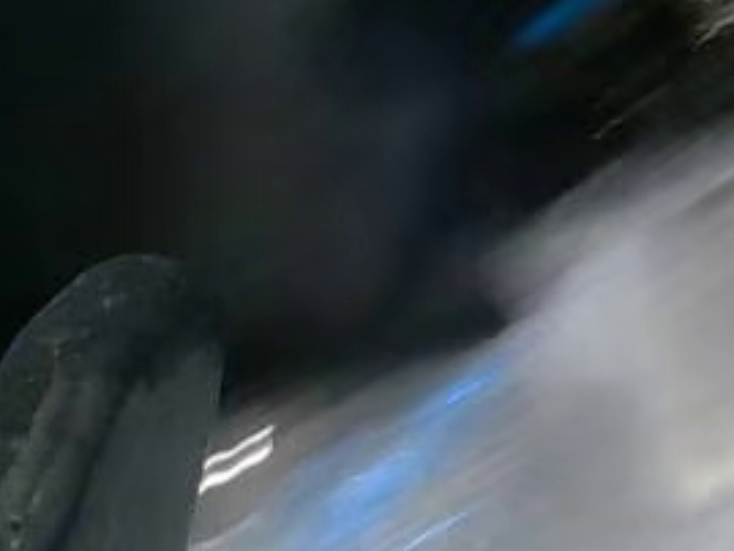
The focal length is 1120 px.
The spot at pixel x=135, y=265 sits 9.4 centimetres from the camera.
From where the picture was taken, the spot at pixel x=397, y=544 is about 19.6 centimetres away.
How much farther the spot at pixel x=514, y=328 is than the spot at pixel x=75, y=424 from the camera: 13.8 centimetres.
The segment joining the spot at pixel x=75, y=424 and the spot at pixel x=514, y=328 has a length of 14.5 centimetres.
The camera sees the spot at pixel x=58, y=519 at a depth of 6.5 centimetres.
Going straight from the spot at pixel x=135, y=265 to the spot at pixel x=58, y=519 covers 3.3 centimetres.
